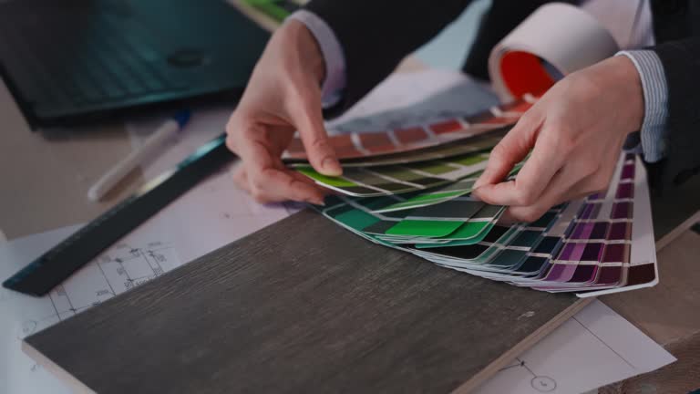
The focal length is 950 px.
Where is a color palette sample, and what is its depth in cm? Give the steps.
Location: (468, 229)
Endpoints: (288, 155), (654, 254)
Apparent size = sqrt((654 - 288)^2 + (254 - 155)^2) = 379 px
Actual size: about 25.0 cm
Distance from the camera = focal length * actual size / apparent size = 950 * 25.0 / 379 = 62.7 cm
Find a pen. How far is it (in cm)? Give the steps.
Location: (138, 155)
Endpoints: (88, 198), (189, 111)
Apparent size = sqrt((189 - 88)^2 + (198 - 111)^2) = 133 px
Actual size: about 10.3 cm
Distance from the camera = focal length * actual size / apparent size = 950 * 10.3 / 133 = 73.6 cm
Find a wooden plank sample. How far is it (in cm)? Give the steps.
Location: (303, 319)
Endpoints: (29, 337), (581, 305)
Apparent size = sqrt((581 - 29)^2 + (337 - 305)^2) = 553 px
Actual size: about 32.4 cm
Distance from the camera = focal length * actual size / apparent size = 950 * 32.4 / 553 = 55.7 cm
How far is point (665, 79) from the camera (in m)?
0.623
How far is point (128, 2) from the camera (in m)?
0.951
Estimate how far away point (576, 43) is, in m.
0.734
